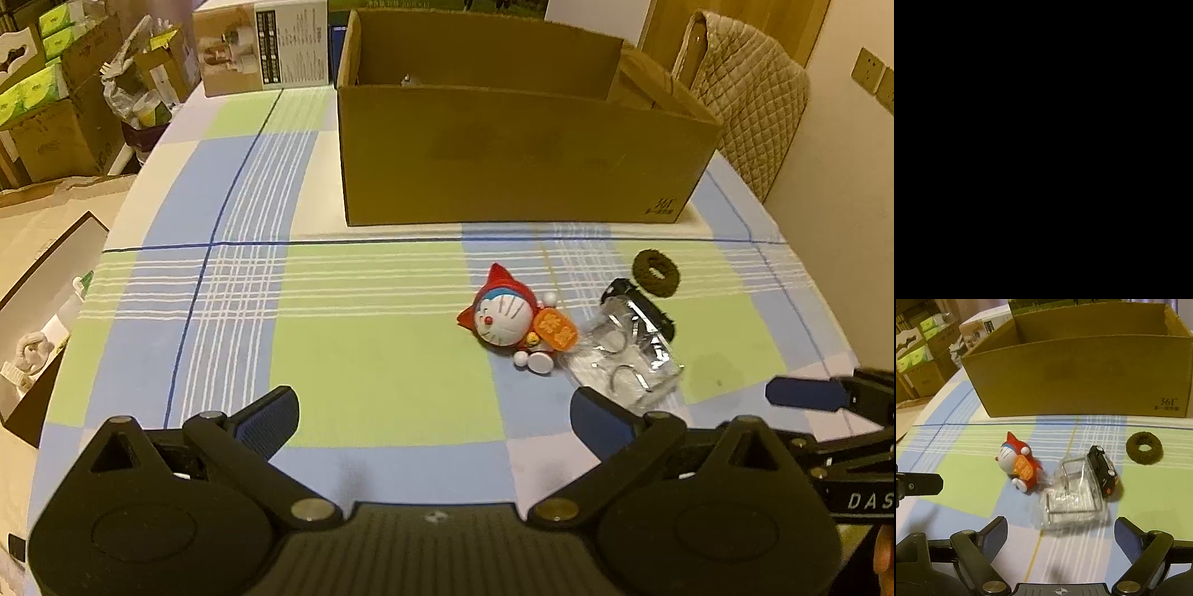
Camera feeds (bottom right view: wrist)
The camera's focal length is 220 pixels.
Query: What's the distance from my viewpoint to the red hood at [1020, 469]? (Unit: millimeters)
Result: Roughly 262 millimeters
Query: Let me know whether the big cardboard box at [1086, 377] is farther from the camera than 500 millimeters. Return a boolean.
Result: False
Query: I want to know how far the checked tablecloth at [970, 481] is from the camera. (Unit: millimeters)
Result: Roughly 318 millimeters
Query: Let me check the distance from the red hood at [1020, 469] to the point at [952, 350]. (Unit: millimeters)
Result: Roughly 1139 millimeters
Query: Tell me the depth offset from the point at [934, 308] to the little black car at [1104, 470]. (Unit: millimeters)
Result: Roughly -1362 millimeters
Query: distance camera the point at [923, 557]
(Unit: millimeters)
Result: Roughly 65 millimeters
